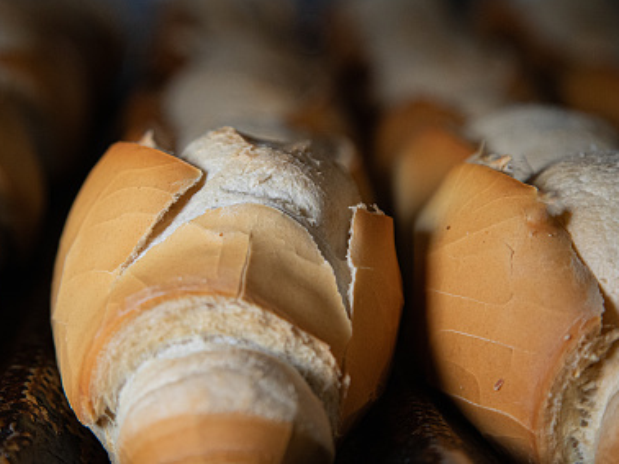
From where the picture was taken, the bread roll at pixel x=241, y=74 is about 13.6 inches away.
